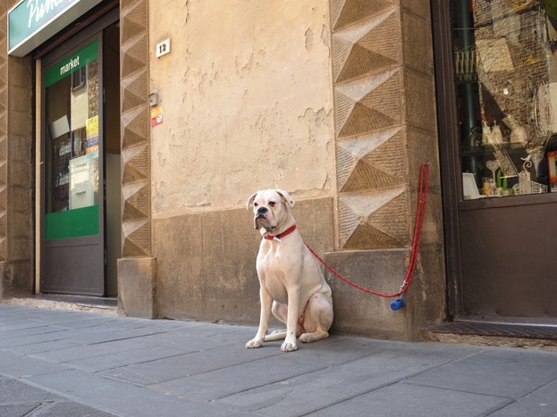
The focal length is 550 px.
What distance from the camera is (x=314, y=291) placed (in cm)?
416

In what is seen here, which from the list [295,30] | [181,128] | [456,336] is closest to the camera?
[456,336]

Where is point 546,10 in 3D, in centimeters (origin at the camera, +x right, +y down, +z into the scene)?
(205, -152, 417)

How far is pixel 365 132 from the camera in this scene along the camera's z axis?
430 centimetres

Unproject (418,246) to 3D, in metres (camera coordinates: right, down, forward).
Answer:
(1.03, 0.28, 4.03)

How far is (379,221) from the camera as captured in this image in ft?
13.7

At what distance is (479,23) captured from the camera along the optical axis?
4493 mm

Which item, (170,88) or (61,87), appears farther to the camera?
(61,87)

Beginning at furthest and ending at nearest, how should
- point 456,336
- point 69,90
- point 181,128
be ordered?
point 69,90 → point 181,128 → point 456,336

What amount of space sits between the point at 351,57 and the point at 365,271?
170 cm

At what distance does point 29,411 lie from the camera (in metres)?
2.73

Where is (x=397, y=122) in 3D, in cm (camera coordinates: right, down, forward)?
(90, -65, 412)

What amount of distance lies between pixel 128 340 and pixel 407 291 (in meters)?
2.46

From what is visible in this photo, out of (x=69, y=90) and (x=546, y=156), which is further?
(x=69, y=90)

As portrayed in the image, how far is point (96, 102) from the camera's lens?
341 inches

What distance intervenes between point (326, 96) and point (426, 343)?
216 centimetres

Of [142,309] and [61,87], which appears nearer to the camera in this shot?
[142,309]

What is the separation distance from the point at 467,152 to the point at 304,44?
1.70m

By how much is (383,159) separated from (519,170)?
106 cm

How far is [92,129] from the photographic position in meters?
8.71

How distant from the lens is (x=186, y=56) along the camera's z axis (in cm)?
616

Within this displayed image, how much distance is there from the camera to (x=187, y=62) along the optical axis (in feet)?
20.2

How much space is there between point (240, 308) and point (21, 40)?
274 inches
